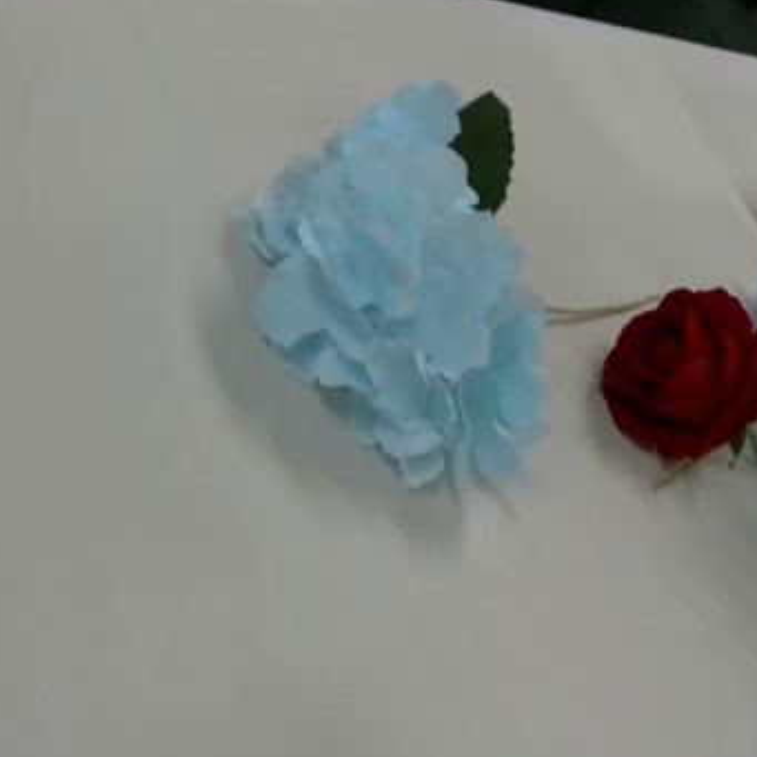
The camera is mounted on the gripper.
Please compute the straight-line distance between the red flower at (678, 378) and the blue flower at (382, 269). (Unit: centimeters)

Roughly 16.9 centimeters in a straight line.

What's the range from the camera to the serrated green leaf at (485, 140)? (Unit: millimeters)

Depth: 369 millimeters.

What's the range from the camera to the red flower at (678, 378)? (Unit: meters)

Somewhere near 0.415 meters.

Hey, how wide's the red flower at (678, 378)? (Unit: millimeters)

About 87 millimeters, judging by the image.

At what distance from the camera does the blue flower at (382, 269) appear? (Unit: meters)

Close to 0.317 meters.

